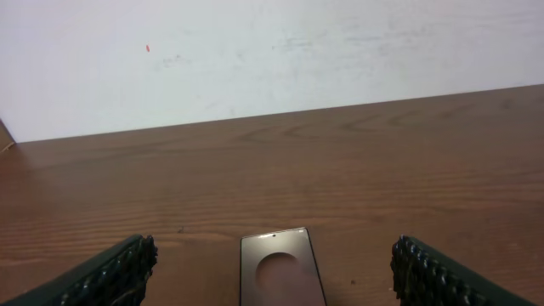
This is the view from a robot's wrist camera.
The phone closer than 4.6 inches to the fingertips?
a) Yes
b) No
b)
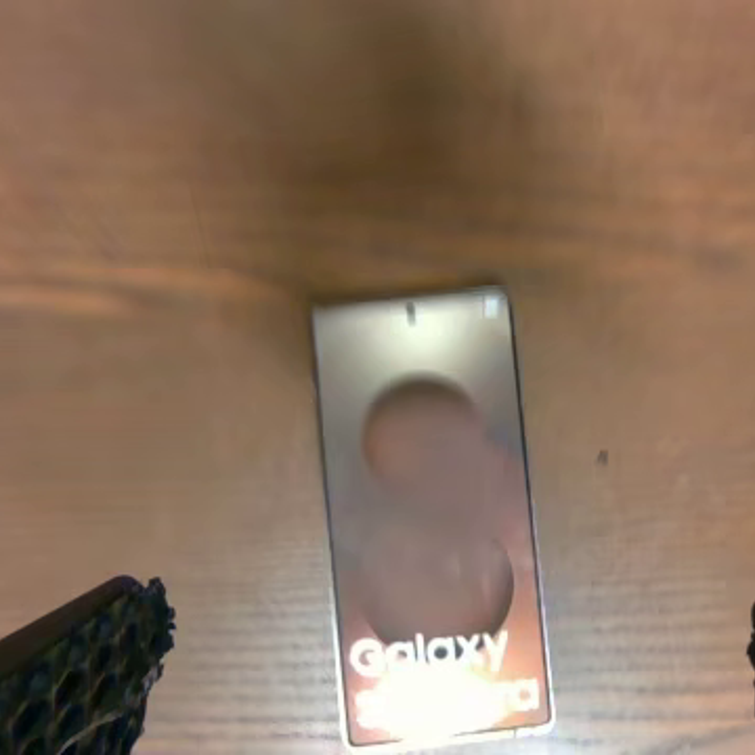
The phone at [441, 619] closer than 3.8 inches to the fingertips?
a) No
b) Yes
a)
